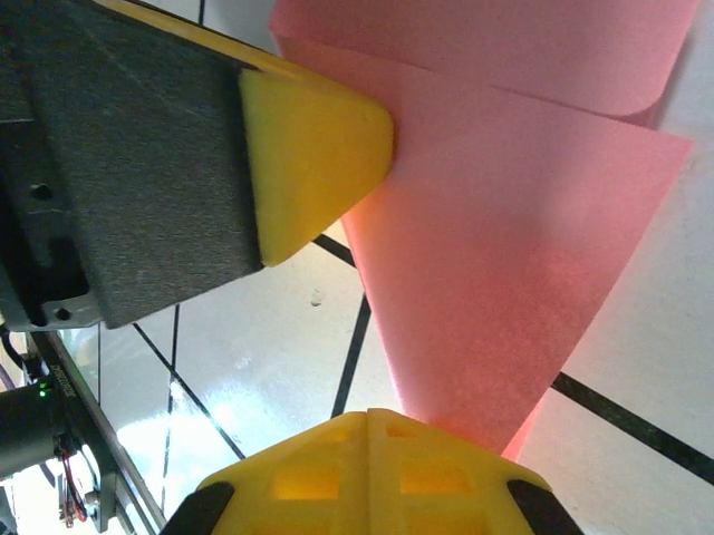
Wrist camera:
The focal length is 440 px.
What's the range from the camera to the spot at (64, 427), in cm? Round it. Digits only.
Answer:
33
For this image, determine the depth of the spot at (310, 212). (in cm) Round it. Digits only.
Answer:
8
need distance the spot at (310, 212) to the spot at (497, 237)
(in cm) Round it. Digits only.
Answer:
4
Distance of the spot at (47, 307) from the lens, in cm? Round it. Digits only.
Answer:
9
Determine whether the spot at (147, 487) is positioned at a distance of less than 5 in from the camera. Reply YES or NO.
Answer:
NO
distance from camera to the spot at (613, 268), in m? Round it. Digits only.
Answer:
0.07
